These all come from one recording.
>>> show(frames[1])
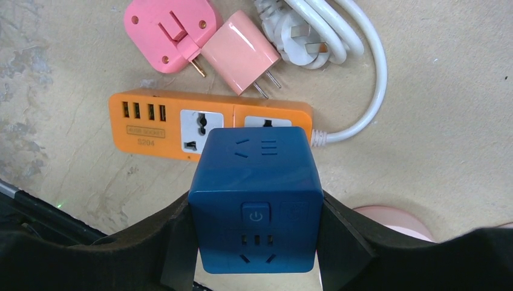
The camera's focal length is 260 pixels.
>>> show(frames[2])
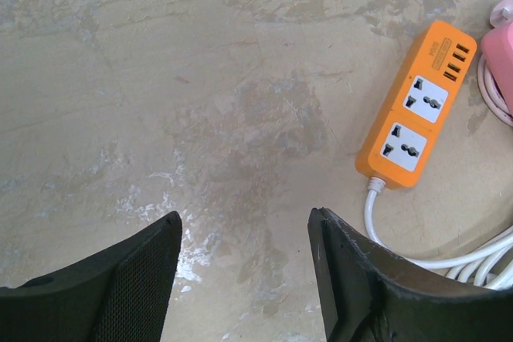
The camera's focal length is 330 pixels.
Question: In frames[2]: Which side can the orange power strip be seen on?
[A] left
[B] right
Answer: B

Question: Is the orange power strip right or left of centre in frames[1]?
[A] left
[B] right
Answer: A

